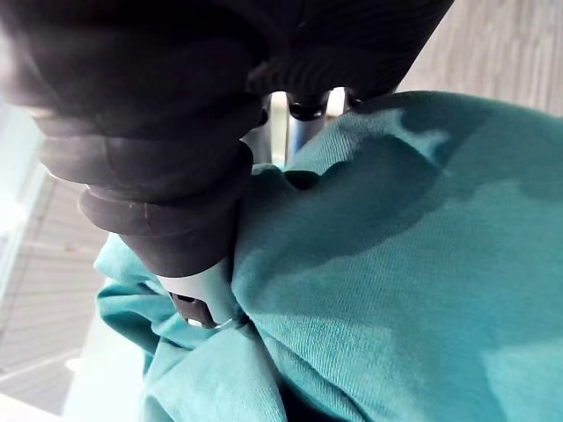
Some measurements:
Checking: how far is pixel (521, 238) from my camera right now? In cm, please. 10.3 cm
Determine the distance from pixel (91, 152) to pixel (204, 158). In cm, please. 2.8 cm
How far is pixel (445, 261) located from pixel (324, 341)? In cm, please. 5.9 cm
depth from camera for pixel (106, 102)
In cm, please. 5.7 cm
